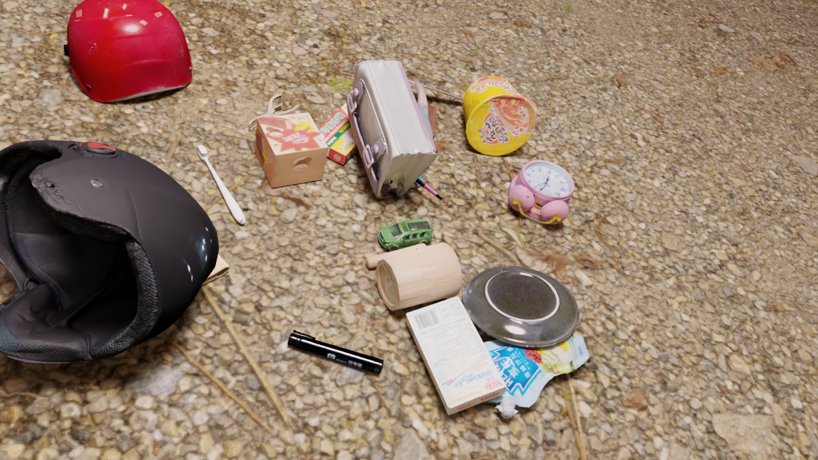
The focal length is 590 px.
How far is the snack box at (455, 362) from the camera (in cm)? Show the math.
Opposite edges: (433, 303), (478, 404)
True span ≈ 15.3 cm
Span in pixels = sqrt((478 - 433)^2 + (404 - 303)^2) = 111 px
Depth = focal length * true span / span in pixels = 590 * 15.3 / 111 = 81.3 cm
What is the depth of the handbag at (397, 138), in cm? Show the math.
Opposite edges: (374, 60), (401, 195)
True span ≈ 23.6 cm
Span in pixels = sqrt((401 - 374)^2 + (195 - 60)^2) = 138 px
Depth = focal length * true span / span in pixels = 590 * 23.6 / 138 = 100.9 cm
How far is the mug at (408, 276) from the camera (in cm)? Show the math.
Opposite edges: (376, 286), (460, 264)
True span ≈ 13.1 cm
Span in pixels = sqrt((460 - 376)^2 + (286 - 264)^2) = 87 px
Depth = focal length * true span / span in pixels = 590 * 13.1 / 87 = 88.8 cm
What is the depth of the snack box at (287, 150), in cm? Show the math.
Opposite edges: (291, 113), (291, 185)
True span ≈ 12.1 cm
Span in pixels = 185 - 113 = 72 px
Depth = focal length * true span / span in pixels = 590 * 12.1 / 72 = 99.2 cm
